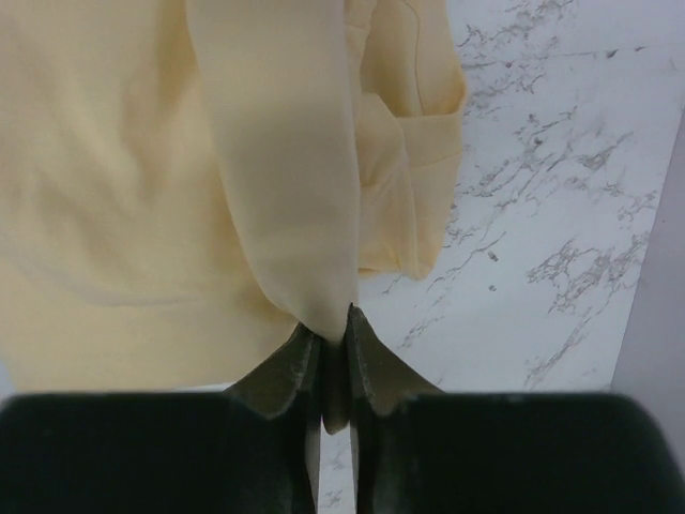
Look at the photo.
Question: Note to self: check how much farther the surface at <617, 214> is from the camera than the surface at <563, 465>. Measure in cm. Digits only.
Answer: 30.0

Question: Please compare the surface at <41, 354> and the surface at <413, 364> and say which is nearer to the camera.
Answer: surface at <41, 354>

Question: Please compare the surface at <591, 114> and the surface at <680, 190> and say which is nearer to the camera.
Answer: surface at <591, 114>

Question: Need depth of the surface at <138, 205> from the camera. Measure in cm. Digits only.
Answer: 19.9

